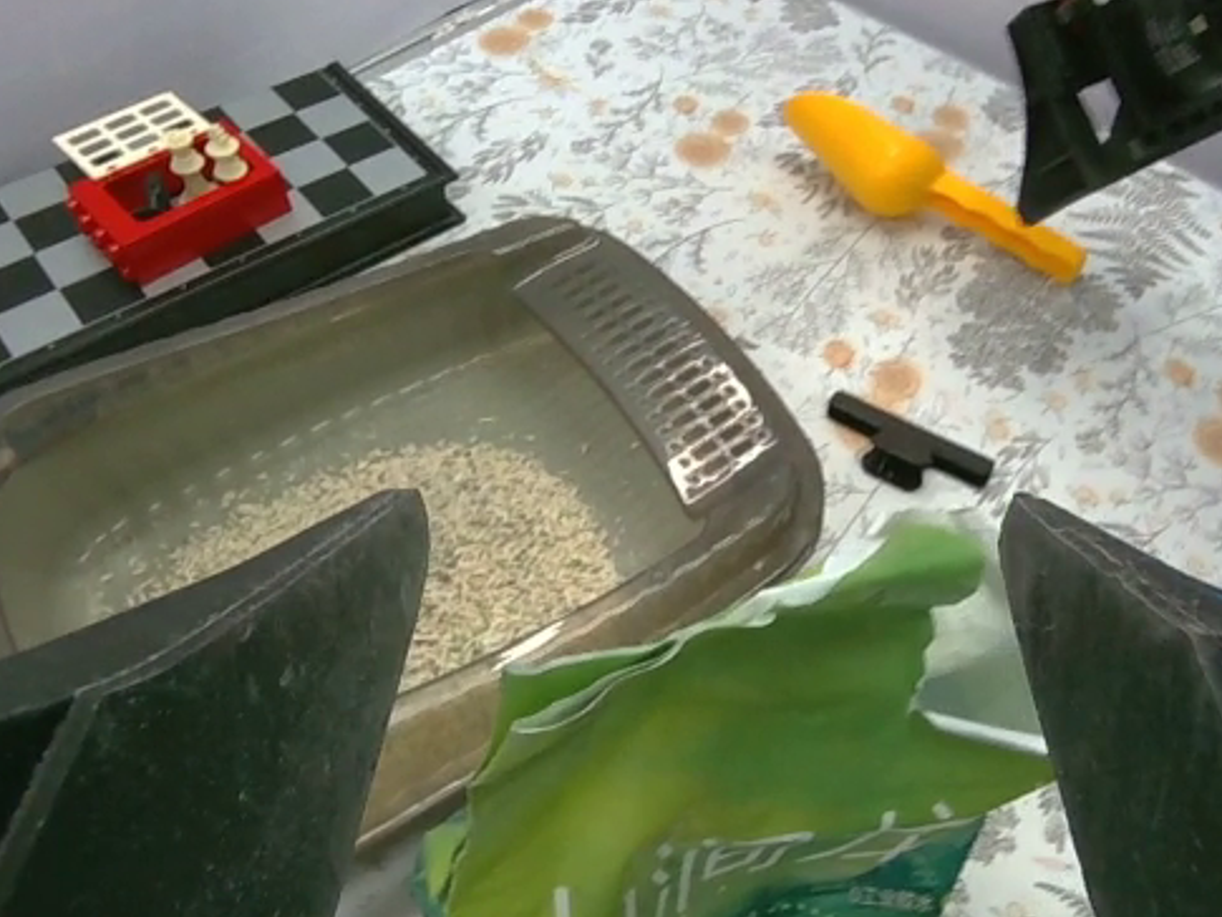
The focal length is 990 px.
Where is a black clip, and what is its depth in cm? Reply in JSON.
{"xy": [903, 452], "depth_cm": 55.4}
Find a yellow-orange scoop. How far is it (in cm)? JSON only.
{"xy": [890, 172], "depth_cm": 66.0}
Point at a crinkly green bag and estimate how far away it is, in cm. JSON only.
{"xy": [729, 804], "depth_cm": 24.1}
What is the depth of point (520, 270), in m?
0.525
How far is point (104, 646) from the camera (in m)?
0.088
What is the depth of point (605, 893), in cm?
23.2
